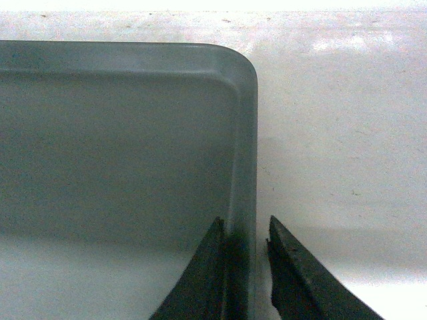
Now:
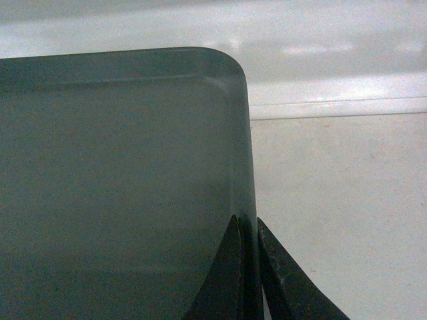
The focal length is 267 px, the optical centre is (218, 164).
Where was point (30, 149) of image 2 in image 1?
out of view
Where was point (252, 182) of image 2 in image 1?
moved
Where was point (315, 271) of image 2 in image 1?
[356, 188]
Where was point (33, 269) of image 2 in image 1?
out of view
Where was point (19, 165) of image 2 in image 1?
out of view
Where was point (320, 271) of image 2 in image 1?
[365, 189]
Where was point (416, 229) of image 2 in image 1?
out of view
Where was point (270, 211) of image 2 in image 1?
[289, 109]
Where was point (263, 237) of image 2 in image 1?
on the gripper
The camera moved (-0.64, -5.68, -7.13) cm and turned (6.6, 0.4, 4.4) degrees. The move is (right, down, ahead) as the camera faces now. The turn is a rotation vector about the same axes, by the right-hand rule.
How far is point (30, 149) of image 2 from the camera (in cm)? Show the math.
Same point in image 1: out of view, so can't triangulate
Estimated depth: about 13.7 cm
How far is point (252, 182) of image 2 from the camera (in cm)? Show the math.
Same point in image 1: it moved, so can't triangulate
Estimated depth: about 9.9 cm
